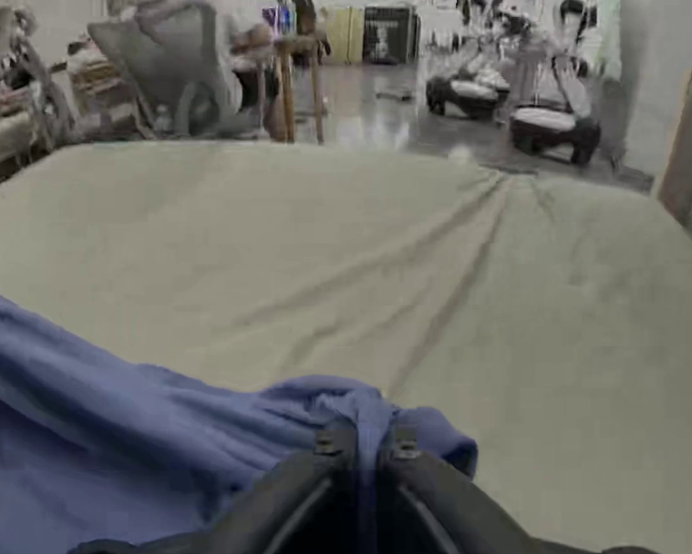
Operator: Please identify which of pixel (396, 143) and pixel (240, 19) is nearest the camera. Tell me briefly.
Robot: Pixel (240, 19), by the look of it.
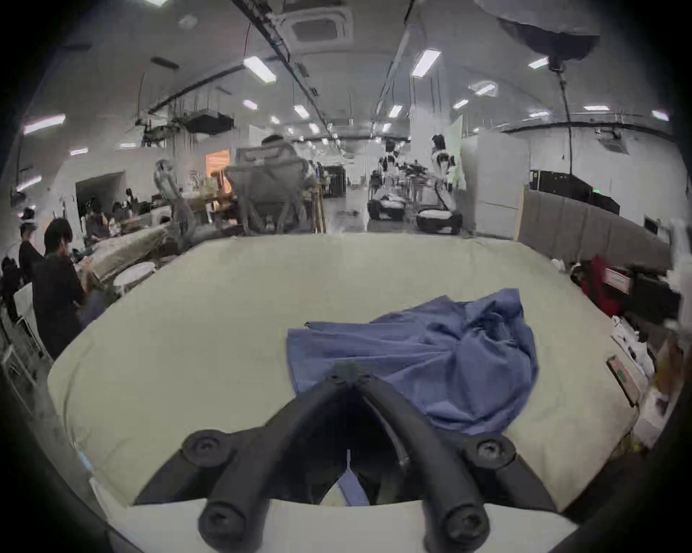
Operator: Please identify which of pixel (319, 110) and pixel (393, 152) is nearest the camera. Tell me briefly.
Robot: Pixel (393, 152), by the look of it.
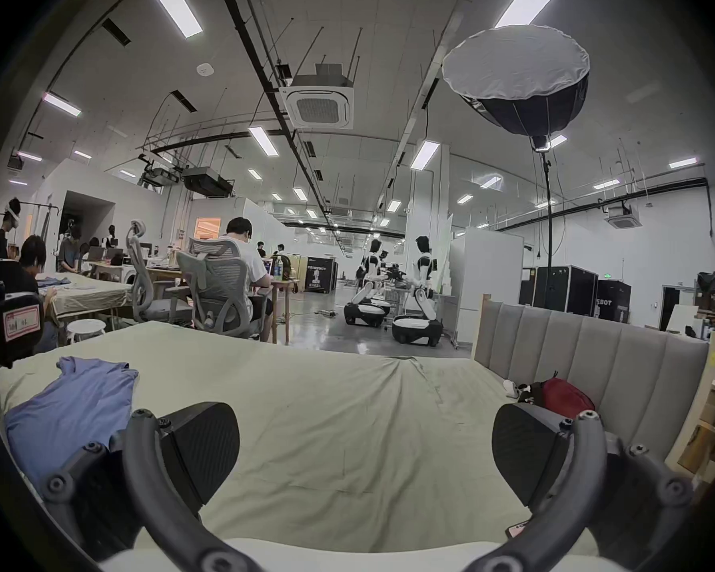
Operator: Please identify which of pixel (337, 235) and pixel (443, 412) is nearest the camera. Tell me briefly.
Robot: Pixel (443, 412), by the look of it.
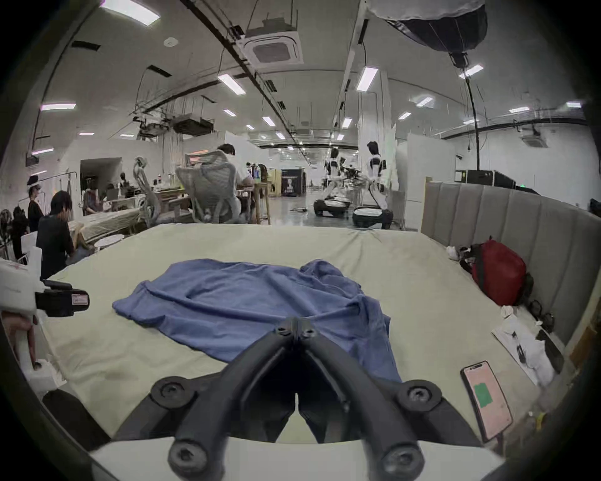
Operator: Please identify which of pixel (428, 278) and pixel (406, 101) is nearest the camera. Tell me briefly.
Robot: Pixel (428, 278), by the look of it.
